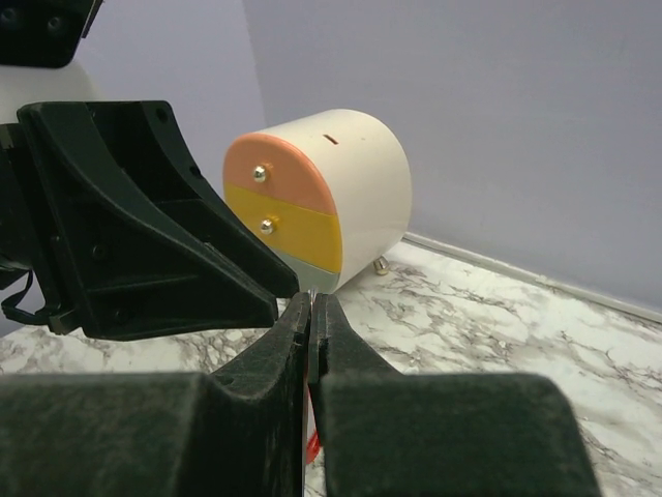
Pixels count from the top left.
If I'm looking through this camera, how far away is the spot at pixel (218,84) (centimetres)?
It's 81.0cm away.

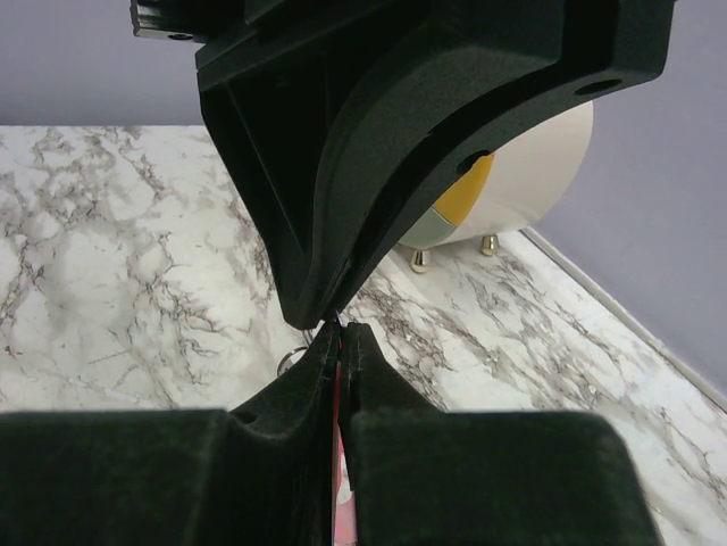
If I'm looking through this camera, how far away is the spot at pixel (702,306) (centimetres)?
It's 53.9cm away.

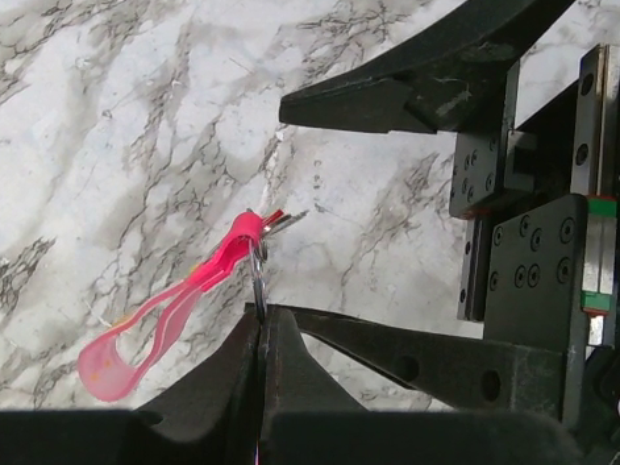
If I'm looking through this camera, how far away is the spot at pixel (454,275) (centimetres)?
It's 42.2cm away.

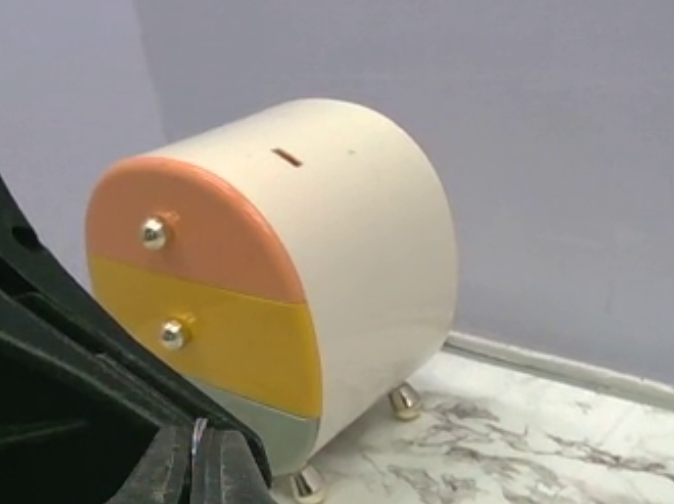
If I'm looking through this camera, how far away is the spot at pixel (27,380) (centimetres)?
It's 16.2cm away.

